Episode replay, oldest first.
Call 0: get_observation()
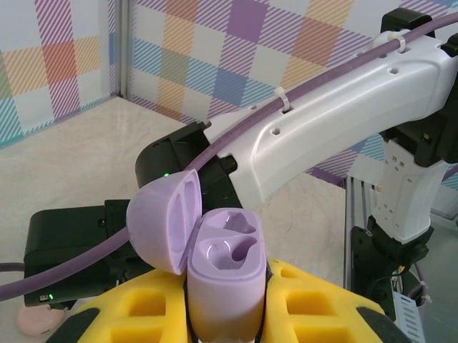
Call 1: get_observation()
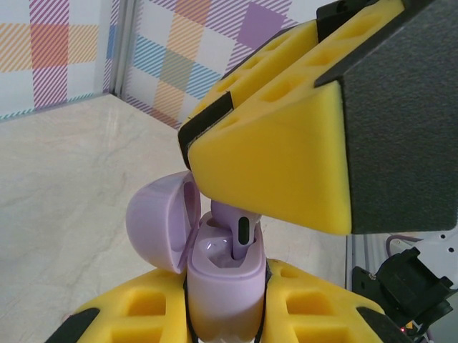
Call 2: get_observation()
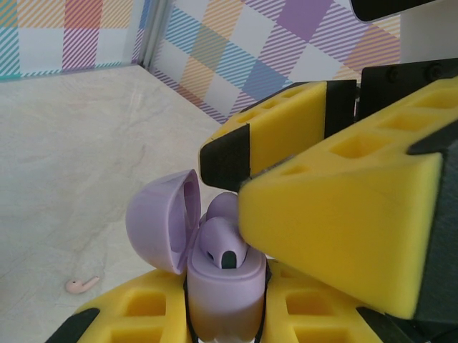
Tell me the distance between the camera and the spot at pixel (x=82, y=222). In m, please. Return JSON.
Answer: {"estimate_m": 0.36}
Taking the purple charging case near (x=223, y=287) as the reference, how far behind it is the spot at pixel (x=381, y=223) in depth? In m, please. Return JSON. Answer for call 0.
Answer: {"estimate_m": 0.37}
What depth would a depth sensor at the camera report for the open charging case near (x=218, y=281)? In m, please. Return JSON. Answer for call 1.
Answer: {"estimate_m": 0.07}
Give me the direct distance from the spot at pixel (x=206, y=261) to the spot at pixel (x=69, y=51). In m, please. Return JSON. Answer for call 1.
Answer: {"estimate_m": 0.73}
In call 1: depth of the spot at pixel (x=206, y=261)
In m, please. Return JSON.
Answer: {"estimate_m": 0.07}
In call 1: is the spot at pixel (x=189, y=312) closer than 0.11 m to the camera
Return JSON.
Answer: {"estimate": true}
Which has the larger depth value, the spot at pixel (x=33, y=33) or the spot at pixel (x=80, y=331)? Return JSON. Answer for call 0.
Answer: {"estimate": "spot at pixel (x=33, y=33)"}
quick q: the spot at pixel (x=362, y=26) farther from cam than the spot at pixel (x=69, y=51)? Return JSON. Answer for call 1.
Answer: {"estimate": false}
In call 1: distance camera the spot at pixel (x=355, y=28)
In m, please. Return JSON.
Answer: {"estimate_m": 0.07}
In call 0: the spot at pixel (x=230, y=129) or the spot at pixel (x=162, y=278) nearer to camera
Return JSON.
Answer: {"estimate": "spot at pixel (x=162, y=278)"}
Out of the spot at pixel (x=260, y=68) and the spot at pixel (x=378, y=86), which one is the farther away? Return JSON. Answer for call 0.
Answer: {"estimate": "spot at pixel (x=260, y=68)"}
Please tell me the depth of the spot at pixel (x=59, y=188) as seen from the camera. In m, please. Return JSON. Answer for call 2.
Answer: {"estimate_m": 0.38}
